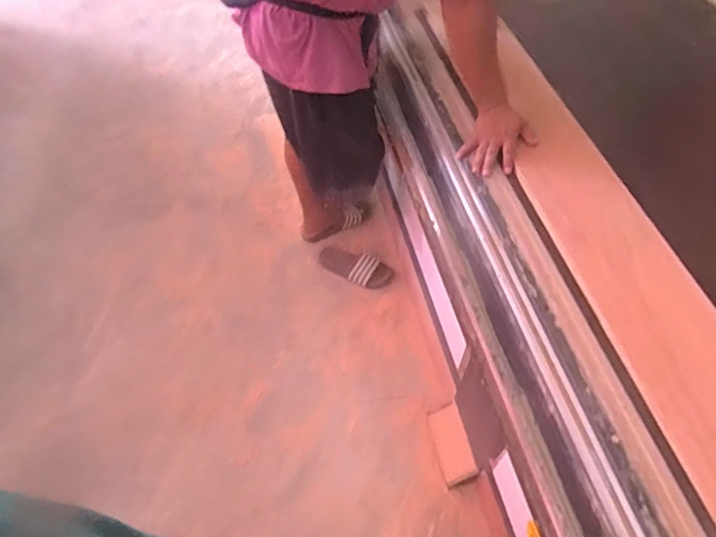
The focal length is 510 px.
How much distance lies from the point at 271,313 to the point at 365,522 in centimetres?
69.9

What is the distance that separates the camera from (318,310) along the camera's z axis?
5.560ft

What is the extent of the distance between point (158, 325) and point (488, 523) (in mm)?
1123

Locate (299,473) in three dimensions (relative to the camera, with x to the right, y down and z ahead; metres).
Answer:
(-0.160, 0.564, 1.407)

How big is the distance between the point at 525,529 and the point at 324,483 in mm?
567

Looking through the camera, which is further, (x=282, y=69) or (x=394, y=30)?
(x=394, y=30)

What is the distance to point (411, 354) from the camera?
156.5 cm

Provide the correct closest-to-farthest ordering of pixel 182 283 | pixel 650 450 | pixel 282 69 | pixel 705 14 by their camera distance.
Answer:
pixel 650 450, pixel 282 69, pixel 705 14, pixel 182 283

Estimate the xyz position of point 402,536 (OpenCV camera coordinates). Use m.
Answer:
(0.114, 0.679, 1.300)

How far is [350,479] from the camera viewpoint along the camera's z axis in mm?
1394

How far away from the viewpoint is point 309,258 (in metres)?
1.815

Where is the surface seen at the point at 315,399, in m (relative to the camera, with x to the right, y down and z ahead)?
(-0.128, 0.390, 1.525)

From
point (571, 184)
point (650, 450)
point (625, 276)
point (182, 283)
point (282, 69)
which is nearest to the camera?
point (650, 450)

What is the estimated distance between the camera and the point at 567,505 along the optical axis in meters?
0.789

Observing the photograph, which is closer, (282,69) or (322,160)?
(282,69)

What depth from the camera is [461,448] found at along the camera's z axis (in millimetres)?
1370

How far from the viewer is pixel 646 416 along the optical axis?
77.3cm

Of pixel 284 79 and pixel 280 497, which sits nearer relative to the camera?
pixel 284 79

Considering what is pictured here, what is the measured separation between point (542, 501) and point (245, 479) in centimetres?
87.9

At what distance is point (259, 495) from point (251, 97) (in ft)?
5.624

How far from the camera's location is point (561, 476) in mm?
818

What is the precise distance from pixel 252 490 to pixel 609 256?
1.076m

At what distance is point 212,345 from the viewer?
1606 millimetres
